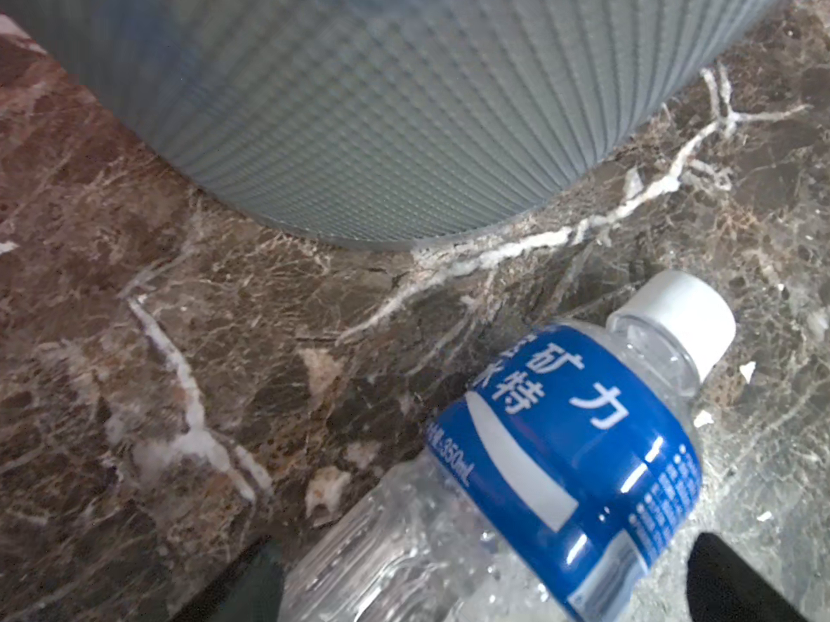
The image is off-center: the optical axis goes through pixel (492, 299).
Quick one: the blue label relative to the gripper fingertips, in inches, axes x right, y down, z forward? (0.7, -0.7, 0.4)
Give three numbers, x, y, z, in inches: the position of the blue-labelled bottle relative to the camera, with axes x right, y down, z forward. (0.8, 1.9, 4.0)
